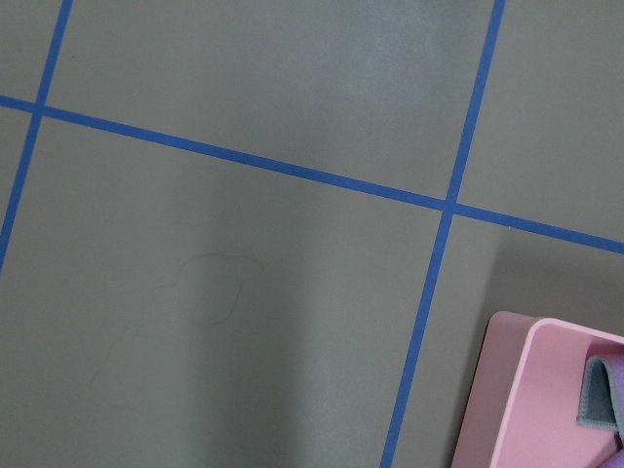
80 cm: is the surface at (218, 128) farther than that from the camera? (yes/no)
No

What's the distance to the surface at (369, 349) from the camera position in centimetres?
Around 41.1 cm

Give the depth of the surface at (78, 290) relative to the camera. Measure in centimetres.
Around 42.2 cm

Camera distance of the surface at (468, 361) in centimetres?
Around 40.6 cm

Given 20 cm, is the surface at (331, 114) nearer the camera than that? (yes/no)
No

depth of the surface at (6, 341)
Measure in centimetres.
Around 42.4 cm

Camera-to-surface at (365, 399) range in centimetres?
Around 41.0 cm

